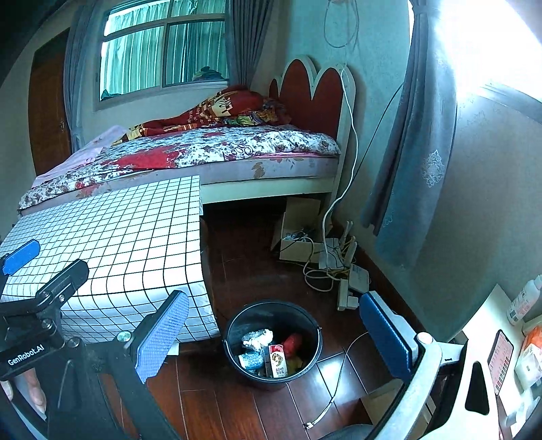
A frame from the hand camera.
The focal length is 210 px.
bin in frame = yep
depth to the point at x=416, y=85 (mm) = 378
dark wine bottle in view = nope
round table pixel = round table not found
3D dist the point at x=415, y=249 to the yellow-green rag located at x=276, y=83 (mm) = no yellow-green rag visible
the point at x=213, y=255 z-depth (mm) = 1025
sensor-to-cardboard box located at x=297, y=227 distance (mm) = 1190
